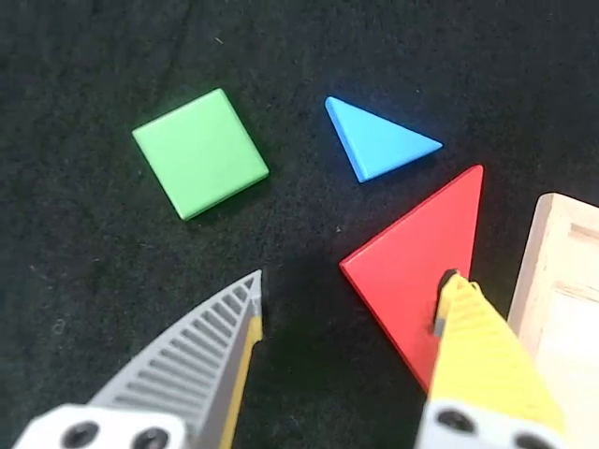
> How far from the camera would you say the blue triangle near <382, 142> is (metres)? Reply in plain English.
I'd say 0.159 metres.
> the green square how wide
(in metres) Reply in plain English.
0.034 metres or so.
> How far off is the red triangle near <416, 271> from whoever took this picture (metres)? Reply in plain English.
Approximately 0.155 metres.
